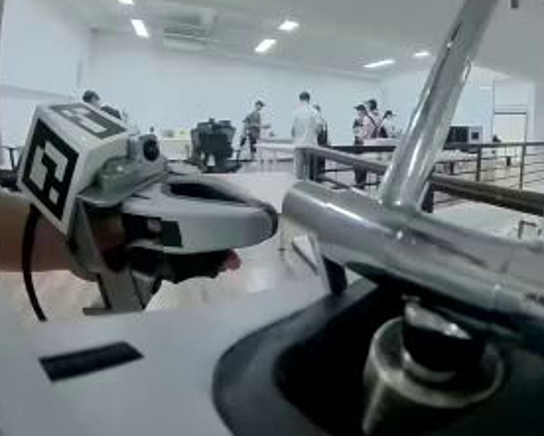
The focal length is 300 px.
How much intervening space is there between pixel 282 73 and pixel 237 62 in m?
1.124

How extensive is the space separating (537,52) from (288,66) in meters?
5.601

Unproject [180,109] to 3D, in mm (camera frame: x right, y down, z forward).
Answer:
(-2225, -2334, 6966)

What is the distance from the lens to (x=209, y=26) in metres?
6.202

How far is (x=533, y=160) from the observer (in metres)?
4.367

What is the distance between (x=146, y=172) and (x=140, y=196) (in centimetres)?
3.3

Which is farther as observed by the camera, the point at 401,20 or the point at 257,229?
the point at 401,20

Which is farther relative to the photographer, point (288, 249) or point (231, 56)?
point (231, 56)

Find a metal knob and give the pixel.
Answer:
[414, 360]

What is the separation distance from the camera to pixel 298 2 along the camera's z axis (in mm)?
2287

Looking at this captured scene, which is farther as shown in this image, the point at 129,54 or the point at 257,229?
the point at 129,54

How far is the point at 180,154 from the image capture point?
6199mm

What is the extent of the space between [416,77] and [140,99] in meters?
6.221

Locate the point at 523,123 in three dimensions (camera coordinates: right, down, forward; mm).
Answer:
(4689, -1550, 4076)

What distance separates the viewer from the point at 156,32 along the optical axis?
618.4 cm

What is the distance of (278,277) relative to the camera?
2.671m

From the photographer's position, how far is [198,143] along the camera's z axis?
5051mm

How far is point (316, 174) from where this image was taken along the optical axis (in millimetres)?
2727
